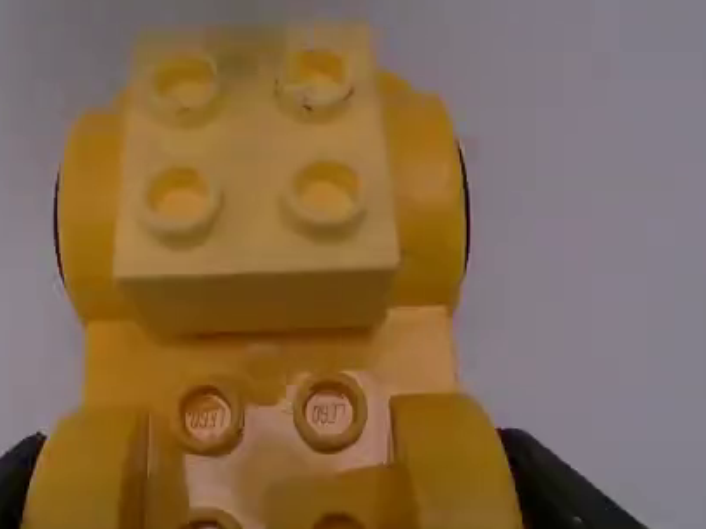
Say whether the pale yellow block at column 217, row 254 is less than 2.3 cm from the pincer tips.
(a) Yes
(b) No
b

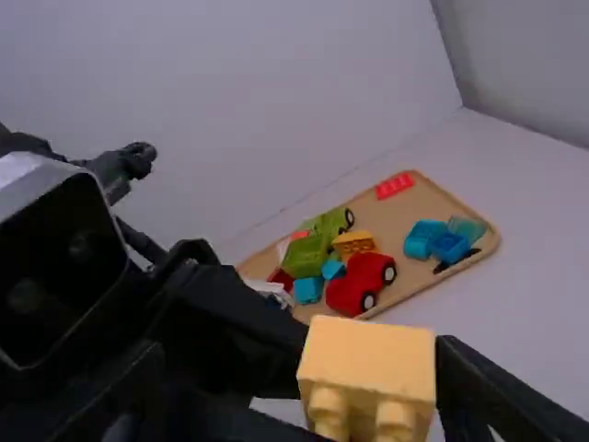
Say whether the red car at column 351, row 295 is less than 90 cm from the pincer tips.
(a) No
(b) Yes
b

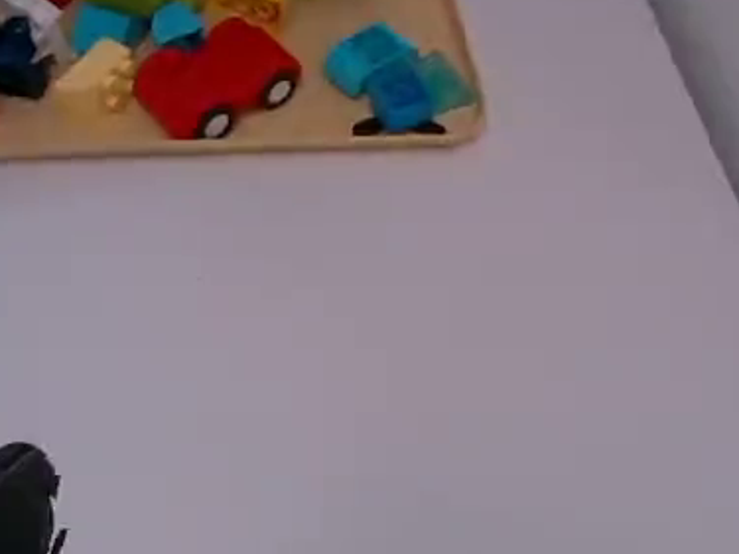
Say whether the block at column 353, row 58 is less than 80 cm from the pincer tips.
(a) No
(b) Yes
b

